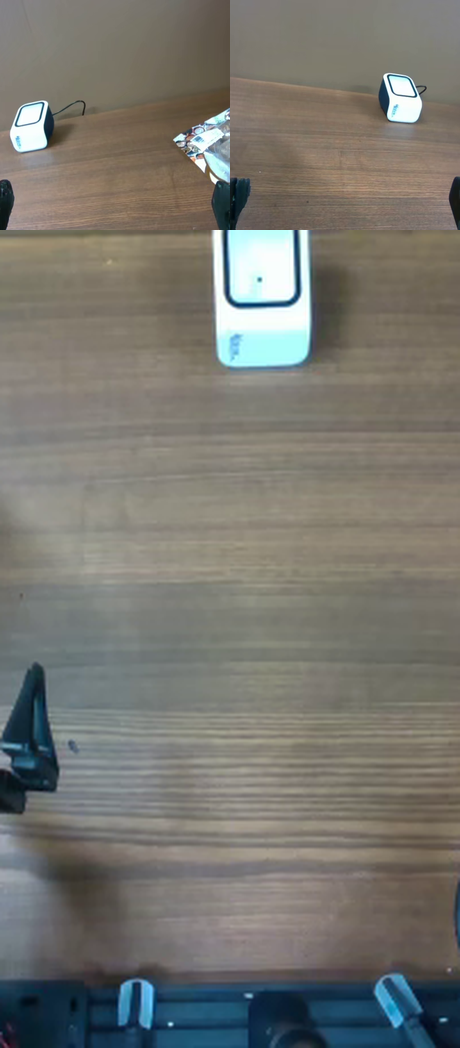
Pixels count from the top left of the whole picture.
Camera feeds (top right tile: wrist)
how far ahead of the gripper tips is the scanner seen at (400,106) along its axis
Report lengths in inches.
Approx. 15.7 in.
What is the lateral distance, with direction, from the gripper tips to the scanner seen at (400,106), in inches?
For the scanner seen at (400,106): 5.2 in to the right.
